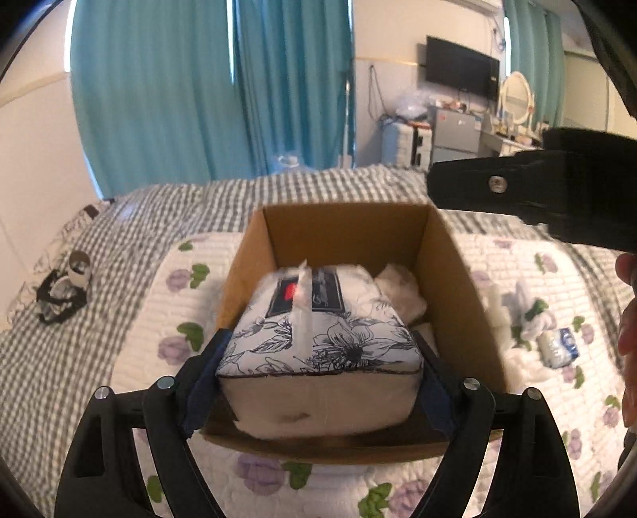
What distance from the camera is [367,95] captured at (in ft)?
5.134

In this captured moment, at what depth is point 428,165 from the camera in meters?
1.528

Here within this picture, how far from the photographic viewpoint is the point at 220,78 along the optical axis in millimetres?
1201

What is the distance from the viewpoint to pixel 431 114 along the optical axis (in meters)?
1.334

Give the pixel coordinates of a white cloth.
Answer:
[539, 323]

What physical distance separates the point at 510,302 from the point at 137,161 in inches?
46.28

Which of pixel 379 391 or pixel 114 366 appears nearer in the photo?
pixel 379 391

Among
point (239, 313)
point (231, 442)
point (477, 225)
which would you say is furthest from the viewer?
point (477, 225)

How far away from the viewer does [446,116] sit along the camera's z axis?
129.1 cm

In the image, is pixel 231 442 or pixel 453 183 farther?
pixel 231 442

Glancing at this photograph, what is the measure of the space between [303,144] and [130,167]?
152.2 centimetres

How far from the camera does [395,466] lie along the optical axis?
0.156 metres

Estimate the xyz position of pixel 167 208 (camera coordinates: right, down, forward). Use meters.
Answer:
(-0.353, -0.141, 0.495)

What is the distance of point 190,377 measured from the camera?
0.072 m

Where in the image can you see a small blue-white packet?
(557, 347)

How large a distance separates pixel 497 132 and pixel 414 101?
785mm

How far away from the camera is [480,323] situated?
142 millimetres

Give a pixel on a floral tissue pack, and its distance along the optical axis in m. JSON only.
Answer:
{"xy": [319, 343], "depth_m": 0.092}

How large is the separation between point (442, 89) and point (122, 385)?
2.357m

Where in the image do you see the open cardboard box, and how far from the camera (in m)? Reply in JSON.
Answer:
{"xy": [458, 279], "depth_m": 0.178}

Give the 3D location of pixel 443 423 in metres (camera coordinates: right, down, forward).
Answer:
(0.043, 0.052, 0.062)
